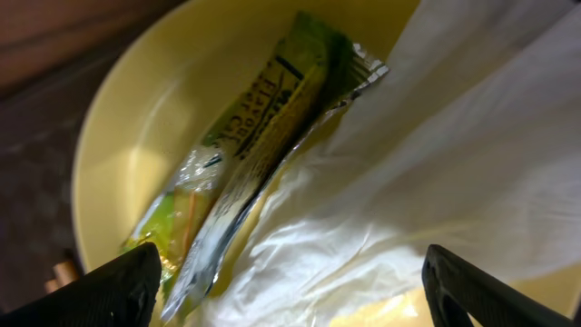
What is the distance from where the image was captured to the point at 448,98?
103mm

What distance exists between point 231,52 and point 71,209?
0.376 ft

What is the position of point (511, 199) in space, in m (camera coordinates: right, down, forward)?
(0.081, 0.013, 0.106)

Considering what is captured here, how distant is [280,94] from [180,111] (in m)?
0.043

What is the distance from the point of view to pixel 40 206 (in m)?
0.149

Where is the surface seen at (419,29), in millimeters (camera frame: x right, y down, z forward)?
(44, -45, 99)

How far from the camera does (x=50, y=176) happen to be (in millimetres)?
143

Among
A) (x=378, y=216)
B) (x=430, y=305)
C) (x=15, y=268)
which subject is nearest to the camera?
(x=430, y=305)

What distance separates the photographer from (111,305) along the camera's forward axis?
0.072 m

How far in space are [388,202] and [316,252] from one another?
34 mm

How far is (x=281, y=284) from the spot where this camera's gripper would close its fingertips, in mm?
26

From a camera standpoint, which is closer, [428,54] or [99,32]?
[428,54]

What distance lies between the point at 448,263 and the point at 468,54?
70 millimetres

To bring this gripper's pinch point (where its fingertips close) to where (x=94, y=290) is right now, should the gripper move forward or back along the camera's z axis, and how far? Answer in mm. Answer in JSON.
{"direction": "back", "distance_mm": 29}

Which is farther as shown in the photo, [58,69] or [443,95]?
[58,69]

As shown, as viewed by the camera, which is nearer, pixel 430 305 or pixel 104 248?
pixel 430 305

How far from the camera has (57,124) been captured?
135mm

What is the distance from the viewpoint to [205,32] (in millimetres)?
108

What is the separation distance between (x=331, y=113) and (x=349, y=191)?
0.100ft

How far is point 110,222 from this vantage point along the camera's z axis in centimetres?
13.0

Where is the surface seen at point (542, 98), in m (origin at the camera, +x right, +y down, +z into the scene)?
(0.088, -0.022, 0.100)

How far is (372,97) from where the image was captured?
106 mm

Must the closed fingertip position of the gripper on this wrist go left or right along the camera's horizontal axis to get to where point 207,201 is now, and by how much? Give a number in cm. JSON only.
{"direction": "left", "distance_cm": 3.2}

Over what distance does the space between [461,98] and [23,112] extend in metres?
0.187

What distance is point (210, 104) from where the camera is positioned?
0.389ft

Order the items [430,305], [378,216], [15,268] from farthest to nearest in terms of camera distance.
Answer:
[15,268]
[378,216]
[430,305]

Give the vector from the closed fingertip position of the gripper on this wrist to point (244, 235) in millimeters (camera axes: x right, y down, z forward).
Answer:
(-18, -4, 28)
